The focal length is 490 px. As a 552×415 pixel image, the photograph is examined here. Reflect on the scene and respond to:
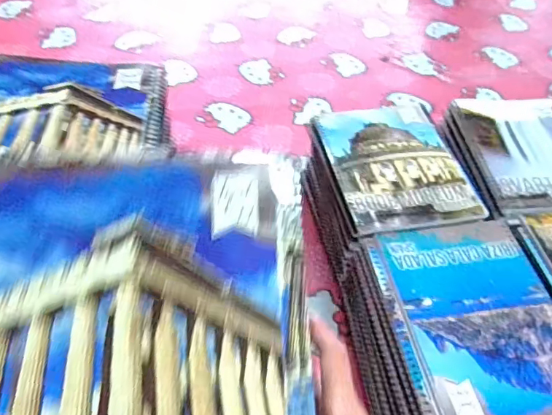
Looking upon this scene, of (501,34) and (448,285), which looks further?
(501,34)

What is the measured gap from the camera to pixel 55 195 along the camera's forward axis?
0.241m

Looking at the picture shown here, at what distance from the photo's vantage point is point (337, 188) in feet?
1.837

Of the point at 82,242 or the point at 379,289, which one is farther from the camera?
the point at 379,289

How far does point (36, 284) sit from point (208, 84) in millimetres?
686

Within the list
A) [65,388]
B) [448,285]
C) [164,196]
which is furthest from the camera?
[448,285]

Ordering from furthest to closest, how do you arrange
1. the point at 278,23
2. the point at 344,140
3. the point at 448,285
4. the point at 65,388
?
the point at 278,23 > the point at 344,140 > the point at 448,285 > the point at 65,388

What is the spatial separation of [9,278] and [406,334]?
12.92 inches

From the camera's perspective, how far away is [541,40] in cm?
104.2

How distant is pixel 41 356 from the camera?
222 mm

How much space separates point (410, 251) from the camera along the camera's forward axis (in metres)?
0.494

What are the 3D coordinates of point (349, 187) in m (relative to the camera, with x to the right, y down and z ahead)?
(0.083, -0.023, 0.551)

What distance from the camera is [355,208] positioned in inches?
20.94

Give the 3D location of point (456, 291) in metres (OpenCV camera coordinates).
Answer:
(0.173, 0.081, 0.466)

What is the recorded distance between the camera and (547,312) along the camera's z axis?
0.455m

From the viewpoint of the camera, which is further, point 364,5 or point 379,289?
point 364,5

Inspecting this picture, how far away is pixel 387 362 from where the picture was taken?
1.495ft

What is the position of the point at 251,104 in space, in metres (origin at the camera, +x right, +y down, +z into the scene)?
(-0.041, -0.177, 0.835)

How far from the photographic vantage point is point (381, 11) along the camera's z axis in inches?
42.32

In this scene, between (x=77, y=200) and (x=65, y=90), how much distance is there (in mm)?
233

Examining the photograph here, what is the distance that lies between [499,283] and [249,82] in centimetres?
56.9

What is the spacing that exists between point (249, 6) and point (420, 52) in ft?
1.265

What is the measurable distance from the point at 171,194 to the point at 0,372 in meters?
0.111
